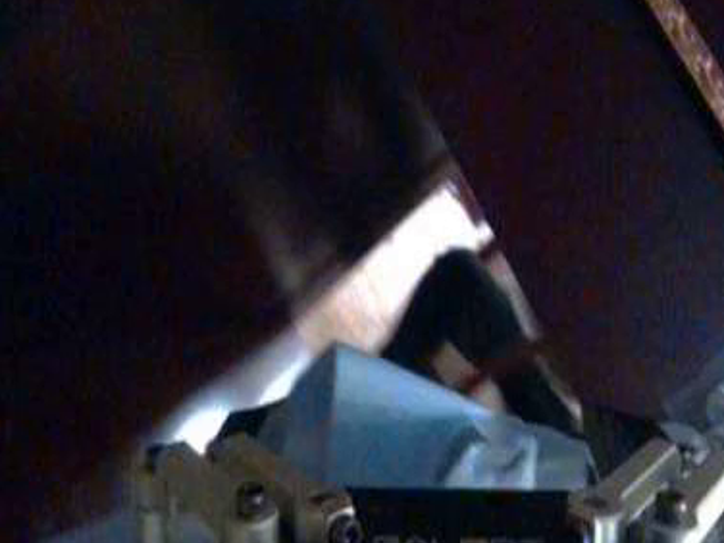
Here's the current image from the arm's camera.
- When you look at this picture and think about how far things are from the camera, which would you say is nearer, the spot at 682,380 or the spot at 20,66?
- The spot at 682,380 is nearer the lens.
- Can you estimate how far the spot at 719,266 is from the spot at 445,43?
- I'd say 17.4 cm.
- the depth at the spot at 549,45?
- Its depth is about 34.1 cm.
- is the spot at 719,266 further away than 50 cm from cam
True or false?
- false
- What distance separates the spot at 530,153 from the camera?
- About 34.5 cm from the camera.
- Estimate the camera's range to the spot at 445,43.
- It's roughly 35.9 cm from the lens.
- the depth at the spot at 586,295?
- About 34.0 cm from the camera.
- Find the real distance, not the image one, between the spot at 530,153 and the spot at 549,45.
- It comes to 4.7 cm.
